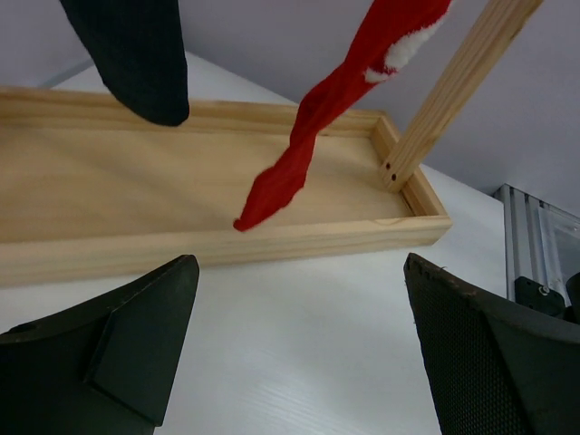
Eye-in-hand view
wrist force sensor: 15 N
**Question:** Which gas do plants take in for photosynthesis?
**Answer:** carbon dioxide

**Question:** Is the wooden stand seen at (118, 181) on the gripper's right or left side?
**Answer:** Left

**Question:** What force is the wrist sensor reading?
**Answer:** 15 N

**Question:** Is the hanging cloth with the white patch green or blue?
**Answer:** Red

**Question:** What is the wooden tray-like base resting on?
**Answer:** a white surface

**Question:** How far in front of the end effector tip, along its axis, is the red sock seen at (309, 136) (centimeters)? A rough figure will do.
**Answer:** 7 cm

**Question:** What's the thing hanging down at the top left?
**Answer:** It's a piece of dark, nearly black cloth that looks like a sock.

